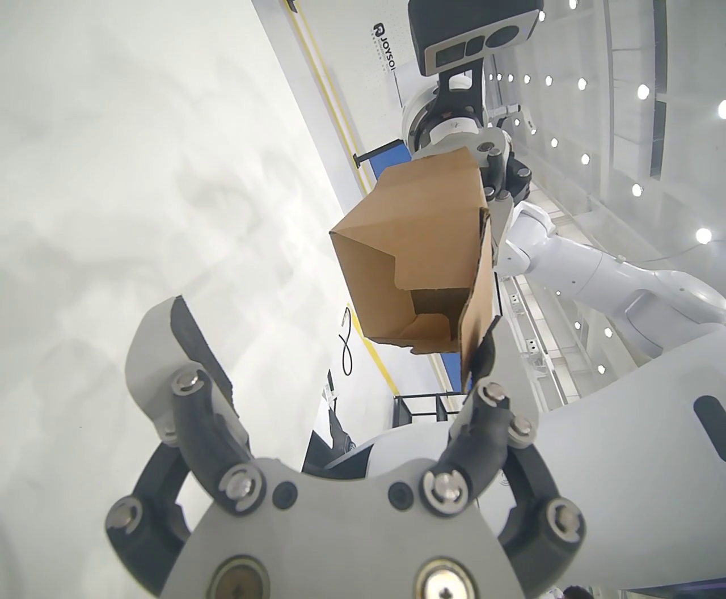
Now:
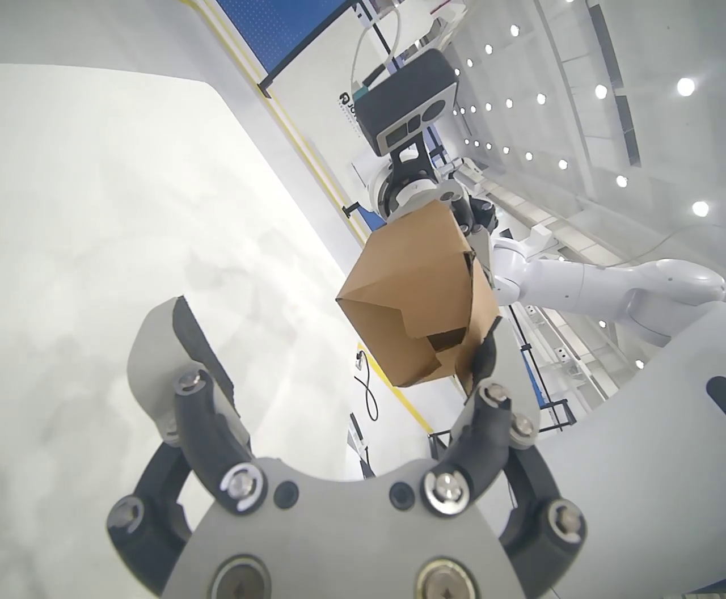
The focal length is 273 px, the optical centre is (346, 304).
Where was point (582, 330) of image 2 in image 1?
[556, 327]
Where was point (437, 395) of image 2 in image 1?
[408, 358]
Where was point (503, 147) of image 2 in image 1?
[531, 126]
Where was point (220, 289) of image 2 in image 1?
[212, 205]
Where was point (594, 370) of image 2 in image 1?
[557, 365]
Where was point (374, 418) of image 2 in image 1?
[347, 373]
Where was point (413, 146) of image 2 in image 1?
[468, 73]
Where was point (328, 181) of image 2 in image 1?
[342, 123]
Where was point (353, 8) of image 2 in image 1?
out of view
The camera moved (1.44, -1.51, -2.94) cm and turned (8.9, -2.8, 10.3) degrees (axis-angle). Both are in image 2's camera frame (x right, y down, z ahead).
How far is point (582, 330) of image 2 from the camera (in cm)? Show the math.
Match in image 1: (556, 327)
Lens distortion: too large to triangulate
Depth ≈ 471.7 cm
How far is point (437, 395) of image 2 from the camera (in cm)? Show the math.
Match in image 1: (408, 358)
Lens distortion: small
Corrected for the turn = (408, 358) rotated by (-8.9, 2.8, -10.3) degrees = (438, 391)
Shift in y = 391 − 395 = -4 px, too small to triangulate
Depth ≈ 302.5 cm
